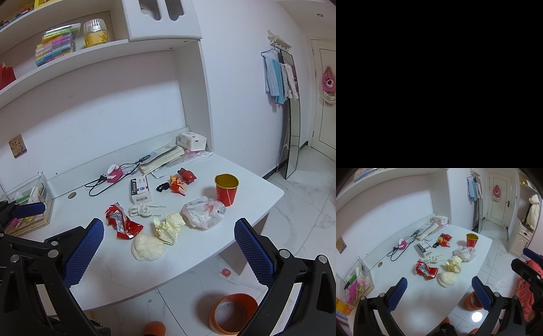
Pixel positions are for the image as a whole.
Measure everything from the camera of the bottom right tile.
Work out how far the pale round wad at <447, 279> is from the tissue box at <440, 219>. Answer: 51.5 centimetres.
Figure out whether the tissue box at <440, 219> or the red paper cup at <471, 240> is nearer the camera. Answer: The red paper cup.
Any idea how far the red-and-yellow wrapper at <443, 241> is from the white desk at <408, 297>? Answer: 37.8 centimetres.
Which is the more faraway one, the pale round wad at <447, 279> or the point at <491, 265>? Answer: The point at <491, 265>.
